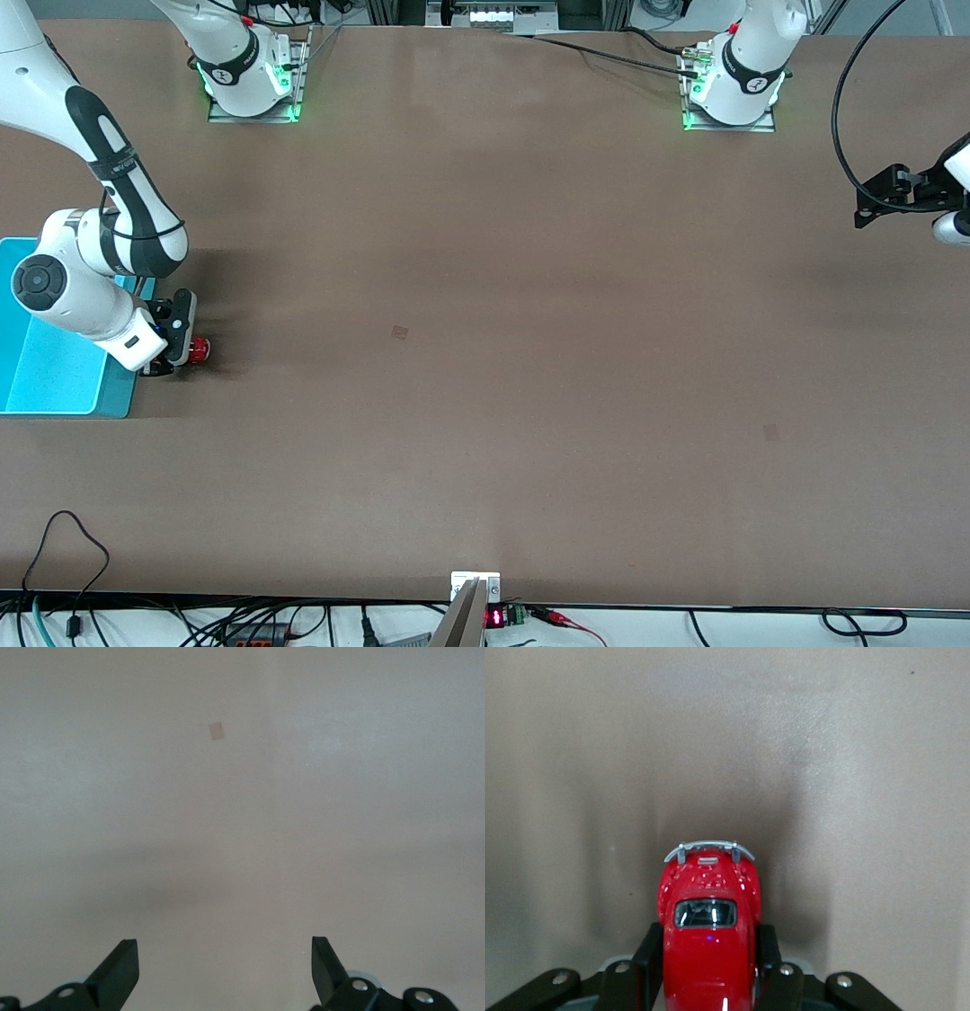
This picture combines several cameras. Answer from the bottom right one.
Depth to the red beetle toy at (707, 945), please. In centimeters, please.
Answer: I'd estimate 11.9 cm.
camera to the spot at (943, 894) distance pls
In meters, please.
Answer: 0.155 m from the camera.
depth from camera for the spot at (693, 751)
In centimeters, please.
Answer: That's 15.0 cm.
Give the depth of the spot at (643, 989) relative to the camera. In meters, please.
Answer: Depth: 0.122 m.
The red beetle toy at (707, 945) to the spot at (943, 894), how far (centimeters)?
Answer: I get 12.0 cm.
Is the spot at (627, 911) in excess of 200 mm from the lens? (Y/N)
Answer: N.
